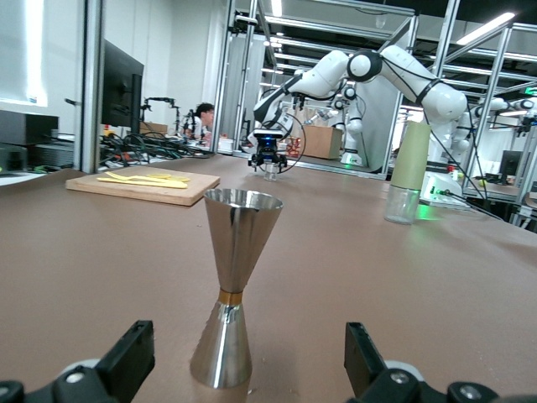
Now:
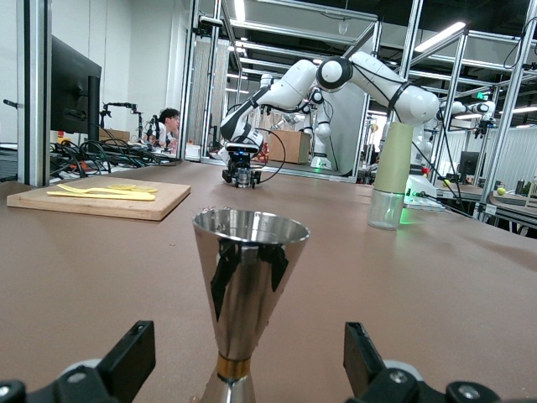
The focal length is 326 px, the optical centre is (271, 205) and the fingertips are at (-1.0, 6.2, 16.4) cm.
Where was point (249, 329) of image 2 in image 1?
[241, 268]
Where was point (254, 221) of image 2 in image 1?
[247, 197]
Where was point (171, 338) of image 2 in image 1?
[193, 293]
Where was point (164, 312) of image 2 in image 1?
[188, 275]
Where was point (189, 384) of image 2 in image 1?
[203, 320]
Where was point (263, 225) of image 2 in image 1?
[253, 200]
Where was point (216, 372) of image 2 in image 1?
[219, 302]
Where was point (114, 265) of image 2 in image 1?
[151, 239]
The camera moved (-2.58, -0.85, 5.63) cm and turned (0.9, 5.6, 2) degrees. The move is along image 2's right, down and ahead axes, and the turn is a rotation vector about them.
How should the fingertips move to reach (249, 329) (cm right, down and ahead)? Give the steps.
Same point in image 1: (241, 268)
Lens distortion: small
Corrected for the turn = (241, 268) rotated by (-0.9, -5.6, -2) degrees = (211, 276)
Shift in y = 276 - 329 = -53 px
Pixels from centre = 276 - 205 = 71 px
Depth = (focal length * move down - pixels from centre * move ahead) / shift = (326 * (-0.85) - 71 * 5.63) / (-53) = (-277.1 - 399.73) / (-53) = -676.83 / (-53) = 12.8 cm
Right of the camera = (x - centre x) * depth / focal length = (249 - 271) * 12.8 / 326 = -0.9 cm
Down from the camera = (y - centre y) * depth / focal length = (329 - 205) * 12.8 / 326 = 4.9 cm
From the fingertips = (right, down, depth) - fingertips = (-0.9, 4.9, 12.8) - (-1.0, 6.2, 16.4) = (0.1, -1.3, -3.6) cm
Would the fingertips close on that exact spot? maybe
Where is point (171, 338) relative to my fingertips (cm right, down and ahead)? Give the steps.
Same point in image 1: (193, 293)
Lens distortion: small
Corrected for the turn = (193, 293) rotated by (-0.9, -5.6, -2) degrees = (161, 304)
Shift in y = 304 - 338 = -34 px
Pixels from centre = 304 - 205 = 99 px
Depth = (focal length * move down - pixels from centre * move ahead) / shift = (326 * (-0.85) - 99 * 5.63) / (-34) = (-277.1 - 557.37) / (-34) = -834.47 / (-34) = 24.5 cm
Right of the camera = (x - centre x) * depth / focal length = (171 - 271) * 24.5 / 326 = -7.5 cm
Down from the camera = (y - centre y) * depth / focal length = (338 - 205) * 24.5 / 326 = 10.0 cm
From the fingertips = (right, down, depth) - fingertips = (-7.5, 10.0, 24.5) - (-1.0, 6.2, 16.4) = (-6.5, 3.8, 8.1) cm
Would the fingertips close on that exact spot? no
